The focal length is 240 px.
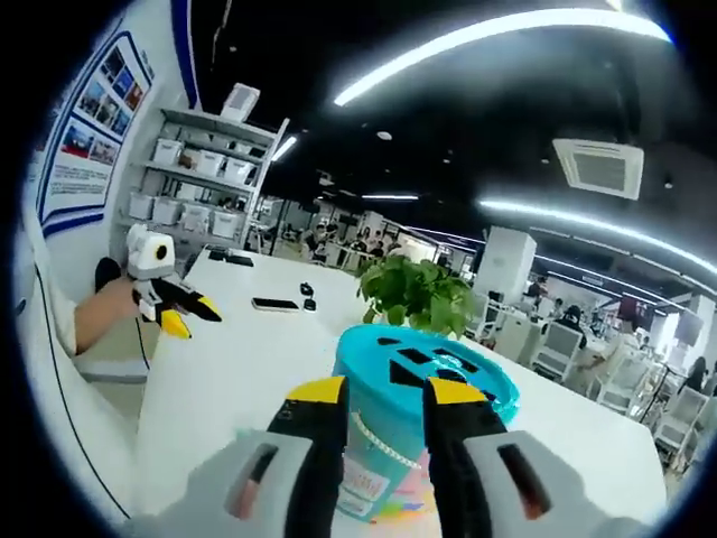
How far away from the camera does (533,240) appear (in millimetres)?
5063

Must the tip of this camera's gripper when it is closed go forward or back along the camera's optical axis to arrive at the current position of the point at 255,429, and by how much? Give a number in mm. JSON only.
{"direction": "forward", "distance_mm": 124}

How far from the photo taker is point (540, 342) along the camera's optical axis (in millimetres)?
2083

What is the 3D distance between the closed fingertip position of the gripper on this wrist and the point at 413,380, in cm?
6.8

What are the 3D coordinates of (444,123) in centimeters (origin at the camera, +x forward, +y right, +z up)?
(232.7, 80.3, 180.4)

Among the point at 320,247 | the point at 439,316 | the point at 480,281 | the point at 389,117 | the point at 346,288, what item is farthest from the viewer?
the point at 320,247

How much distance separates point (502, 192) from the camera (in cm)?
341.2

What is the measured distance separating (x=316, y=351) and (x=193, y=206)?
6.940 feet

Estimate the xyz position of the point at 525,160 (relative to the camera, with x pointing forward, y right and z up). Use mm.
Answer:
(2262, 1860, 1416)

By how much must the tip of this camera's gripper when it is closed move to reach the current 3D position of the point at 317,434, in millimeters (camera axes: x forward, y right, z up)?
(-67, -31, 4)

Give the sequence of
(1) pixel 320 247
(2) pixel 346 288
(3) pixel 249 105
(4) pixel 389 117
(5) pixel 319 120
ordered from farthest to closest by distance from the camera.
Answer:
(1) pixel 320 247
(5) pixel 319 120
(4) pixel 389 117
(3) pixel 249 105
(2) pixel 346 288

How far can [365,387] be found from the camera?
156 mm

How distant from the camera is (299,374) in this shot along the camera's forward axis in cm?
43.8

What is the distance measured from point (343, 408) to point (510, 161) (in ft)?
10.990

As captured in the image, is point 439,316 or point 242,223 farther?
point 242,223

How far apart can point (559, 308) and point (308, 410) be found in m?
6.213

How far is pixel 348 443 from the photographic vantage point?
160 millimetres

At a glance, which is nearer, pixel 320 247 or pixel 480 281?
pixel 480 281

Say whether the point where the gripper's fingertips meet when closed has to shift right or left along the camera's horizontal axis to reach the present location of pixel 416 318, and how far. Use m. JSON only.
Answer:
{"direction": "right", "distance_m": 0.090}

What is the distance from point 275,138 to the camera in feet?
5.985

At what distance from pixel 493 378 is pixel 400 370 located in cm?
12.3

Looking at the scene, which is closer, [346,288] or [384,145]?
[346,288]

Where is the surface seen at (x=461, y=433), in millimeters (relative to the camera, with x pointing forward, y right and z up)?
(65, 30, -56)

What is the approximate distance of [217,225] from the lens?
1.930 meters

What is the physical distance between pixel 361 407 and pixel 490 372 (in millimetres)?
172

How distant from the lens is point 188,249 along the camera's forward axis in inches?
86.53

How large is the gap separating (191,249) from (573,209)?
5.477 metres
